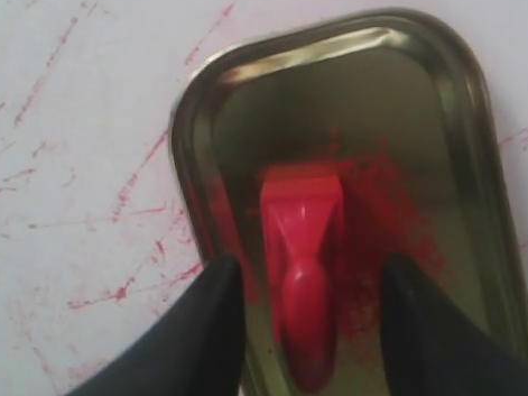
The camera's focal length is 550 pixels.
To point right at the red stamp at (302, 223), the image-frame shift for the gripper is up.
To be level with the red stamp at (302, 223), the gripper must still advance 0.2 inches.
